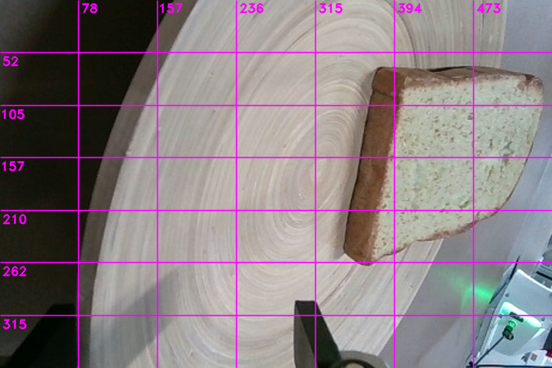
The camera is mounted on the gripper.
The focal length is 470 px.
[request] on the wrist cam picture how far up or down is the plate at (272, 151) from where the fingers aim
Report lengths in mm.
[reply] 55 mm up relative to the gripper axis.
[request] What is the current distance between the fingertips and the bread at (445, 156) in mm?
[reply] roughly 190 mm
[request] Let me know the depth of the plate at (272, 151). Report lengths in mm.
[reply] Depth: 205 mm.
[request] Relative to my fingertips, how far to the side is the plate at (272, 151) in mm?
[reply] My estimate is 35 mm right.
